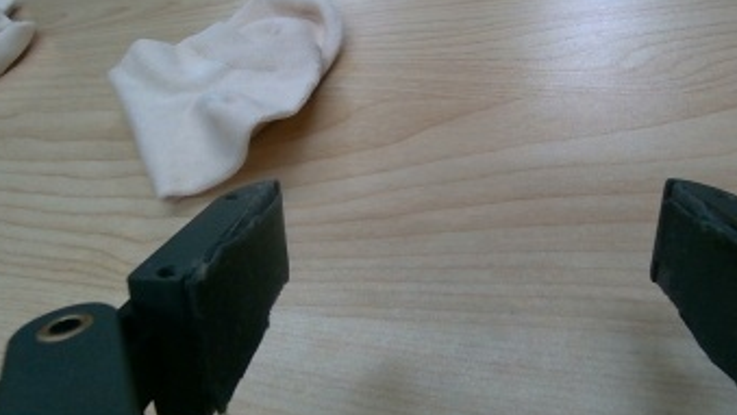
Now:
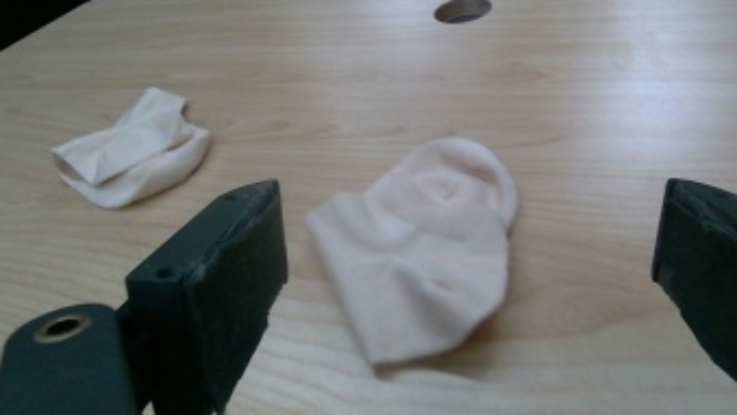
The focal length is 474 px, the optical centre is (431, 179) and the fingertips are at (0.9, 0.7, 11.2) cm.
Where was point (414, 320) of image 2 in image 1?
[210, 150]
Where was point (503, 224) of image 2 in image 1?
[319, 52]
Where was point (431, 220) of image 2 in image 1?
[242, 55]
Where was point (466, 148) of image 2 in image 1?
out of view
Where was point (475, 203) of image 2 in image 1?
[296, 39]
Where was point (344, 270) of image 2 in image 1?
[141, 113]
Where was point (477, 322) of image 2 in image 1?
[254, 125]
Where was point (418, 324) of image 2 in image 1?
[213, 152]
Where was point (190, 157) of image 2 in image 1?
[5, 46]
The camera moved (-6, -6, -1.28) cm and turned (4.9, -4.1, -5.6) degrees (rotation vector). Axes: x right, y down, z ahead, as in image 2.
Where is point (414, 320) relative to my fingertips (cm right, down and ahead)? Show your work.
Same point in image 1: (210, 150)
Lens distortion: small
With the camera's turn undone = (210, 150) rotated by (-4.9, 4.1, 5.6) degrees = (252, 172)
Shift in x = 252 - 414 = -162 px
Pixels from centre = 252 - 431 = -179 px
Depth = (focal length * move right - pixels from centre * move ahead) / shift = (474 * (-6) - (-179) * (-1.28)) / (-162) = (-2844 - 229.12) / (-162) = -3073.12 / (-162) = 19.0 cm
Right of the camera = (x - centre x) * depth / focal length = (414 - 431) * 19.0 / 474 = -0.7 cm
Down from the camera = (y - centre y) * depth / focal length = (320 - 179) * 19.0 / 474 = 5.7 cm
From the fingertips = (right, down, depth) - fingertips = (-0.7, 5.7, 19.0) - (0.9, 0.7, 11.2) = (-1.6, 5.0, 7.8) cm
Between the fingers? no
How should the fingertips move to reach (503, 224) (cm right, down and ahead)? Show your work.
Same point in image 1: (319, 52)
Lens distortion: small
With the camera's turn undone = (319, 52) rotated by (-4.9, 4.1, 5.6) degrees = (367, 88)
Shift in x = 367 - 503 = -136 px
Pixels from centre = 367 - 431 = -64 px
Depth = (focal length * move right - pixels from centre * move ahead) / shift = (474 * (-6) - (-64) * (-1.28)) / (-136) = (-2844 - 81.92) / (-136) = -2925.92 / (-136) = 21.5 cm
Right of the camera = (x - centre x) * depth / focal length = (503 - 431) * 21.5 / 474 = 3.3 cm
Down from the camera = (y - centre y) * depth / focal length = (224 - 179) * 21.5 / 474 = 2.0 cm
From the fingertips = (right, down, depth) - fingertips = (3.3, 2.0, 21.5) - (0.9, 0.7, 11.2) = (2.4, 1.3, 10.3) cm
Between the fingers? no
